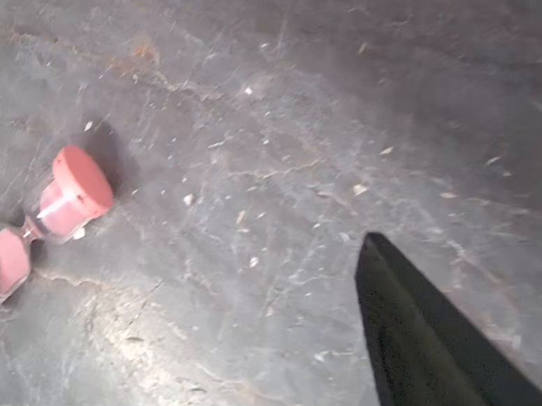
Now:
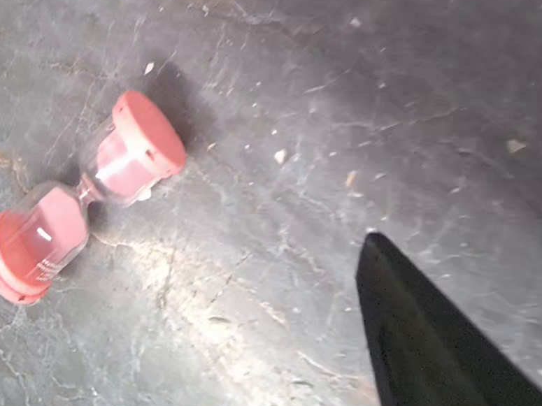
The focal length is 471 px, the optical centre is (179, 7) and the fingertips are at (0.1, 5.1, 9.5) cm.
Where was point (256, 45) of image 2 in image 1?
[173, 108]
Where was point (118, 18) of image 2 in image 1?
[65, 83]
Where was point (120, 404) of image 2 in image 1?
out of view
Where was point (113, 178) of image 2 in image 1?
[52, 219]
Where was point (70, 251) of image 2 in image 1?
[14, 283]
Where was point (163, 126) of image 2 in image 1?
[96, 175]
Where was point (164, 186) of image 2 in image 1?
[95, 226]
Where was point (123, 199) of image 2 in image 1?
[60, 237]
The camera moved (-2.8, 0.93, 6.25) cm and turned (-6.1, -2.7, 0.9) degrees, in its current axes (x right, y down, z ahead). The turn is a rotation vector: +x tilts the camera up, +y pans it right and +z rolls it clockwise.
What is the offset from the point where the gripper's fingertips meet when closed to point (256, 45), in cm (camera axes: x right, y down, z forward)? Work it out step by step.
Match in image 1: (173, 108)
Lens distortion: small
With the camera's turn undone = (173, 108) rotated by (6.1, 2.7, -0.9) degrees = (196, 56)
Parallax in x = 196 - 256 = -60 px
Pixels from centre = 196 - 179 = 17 px
Depth = (focal length * move right - pixels from centre * move ahead) / parallax = (471 * (-2.8) - 17 * 6.25) / (-60) = (-1318.8 - 106.25) / (-60) = -1425.05 / (-60) = 23.8 cm
Right of the camera = (x - centre x) * depth / focal length = (256 - 179) * 23.8 / 471 = 3.9 cm
Down from the camera = (y - centre y) * depth / focal length = (45 - 7) * 23.8 / 471 = 1.9 cm
From the fingertips = (right, down, depth) - fingertips = (3.9, 1.9, 23.8) - (0.1, 5.1, 9.5) = (3.8, -3.2, 14.3) cm
Between the fingers? no
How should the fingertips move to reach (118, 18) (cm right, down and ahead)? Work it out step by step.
Match in image 1: (65, 83)
Lens distortion: small
With the camera's turn undone = (65, 83) rotated by (6.1, 2.7, -0.9) degrees = (90, 33)
Parallax in x = 90 - 118 = -28 px
Pixels from centre = 90 - 179 = -89 px
Depth = (focal length * move right - pixels from centre * move ahead) / parallax = (471 * (-2.8) - (-89) * 6.25) / (-28) = (-1318.8 - (-556.25)) / (-28) = -762.55 / (-28) = 27.2 cm
Right of the camera = (x - centre x) * depth / focal length = (118 - 179) * 27.2 / 471 = -3.5 cm
Down from the camera = (y - centre y) * depth / focal length = (18 - 7) * 27.2 / 471 = 0.6 cm
From the fingertips = (right, down, depth) - fingertips = (-3.5, 0.6, 27.2) - (0.1, 5.1, 9.5) = (-3.6, -4.5, 17.7) cm
Between the fingers? no
